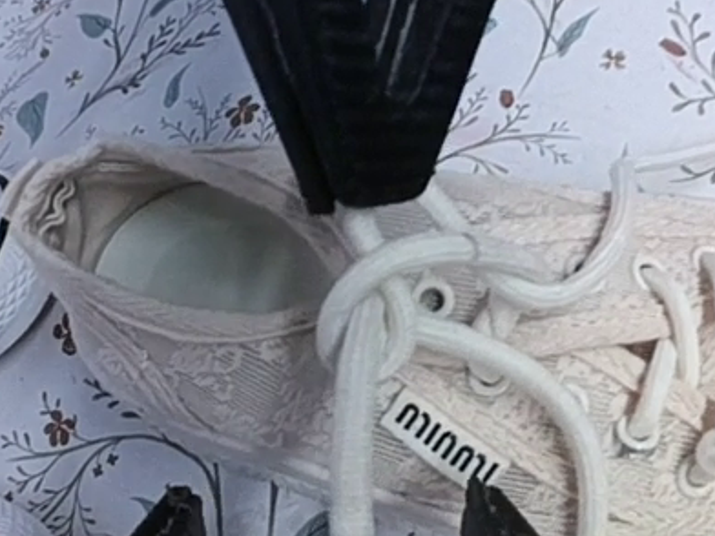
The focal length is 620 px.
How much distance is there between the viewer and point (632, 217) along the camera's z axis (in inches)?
4.73

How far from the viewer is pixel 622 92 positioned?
200mm

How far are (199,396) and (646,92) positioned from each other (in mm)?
177

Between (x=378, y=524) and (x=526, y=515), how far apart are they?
2.35 inches

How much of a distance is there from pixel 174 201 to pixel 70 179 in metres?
0.04

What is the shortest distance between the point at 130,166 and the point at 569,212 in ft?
0.32

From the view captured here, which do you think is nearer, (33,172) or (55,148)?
(33,172)

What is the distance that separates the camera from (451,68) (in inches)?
3.35

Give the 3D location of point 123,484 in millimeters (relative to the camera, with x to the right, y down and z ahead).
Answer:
(-72, 69, 178)

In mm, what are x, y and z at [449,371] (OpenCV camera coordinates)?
(18, 20, 117)

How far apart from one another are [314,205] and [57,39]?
27.2cm

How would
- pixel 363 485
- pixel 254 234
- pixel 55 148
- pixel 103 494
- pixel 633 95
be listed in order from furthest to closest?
pixel 55 148 → pixel 633 95 → pixel 103 494 → pixel 254 234 → pixel 363 485

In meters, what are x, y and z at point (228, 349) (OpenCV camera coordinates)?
(-0.025, 0.016, 0.121)

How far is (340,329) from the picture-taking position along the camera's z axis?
0.09m

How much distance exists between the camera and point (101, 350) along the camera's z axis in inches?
5.29

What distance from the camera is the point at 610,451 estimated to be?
0.367 feet

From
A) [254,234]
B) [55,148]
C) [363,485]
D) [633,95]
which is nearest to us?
[363,485]

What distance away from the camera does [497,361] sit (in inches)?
4.32

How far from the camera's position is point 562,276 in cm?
11.8

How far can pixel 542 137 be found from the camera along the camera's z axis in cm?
20.0

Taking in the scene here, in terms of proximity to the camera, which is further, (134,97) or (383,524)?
(134,97)

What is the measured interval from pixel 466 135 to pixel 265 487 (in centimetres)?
13.0

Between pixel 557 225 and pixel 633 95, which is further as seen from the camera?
pixel 633 95
